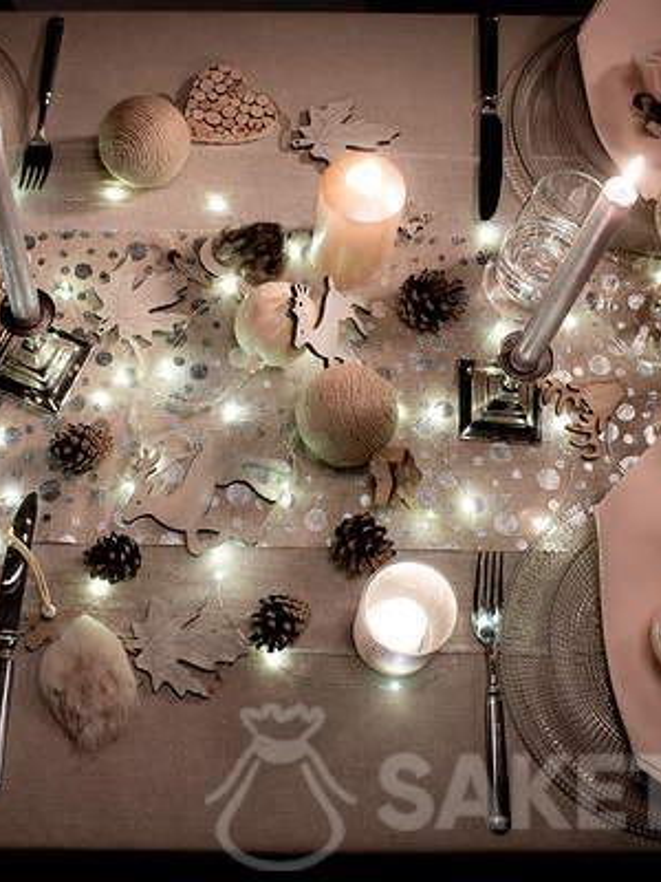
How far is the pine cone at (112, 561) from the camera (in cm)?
105.9
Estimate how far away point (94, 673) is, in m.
1.015
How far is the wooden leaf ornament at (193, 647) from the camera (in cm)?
104.3
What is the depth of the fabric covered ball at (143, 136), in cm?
119.4
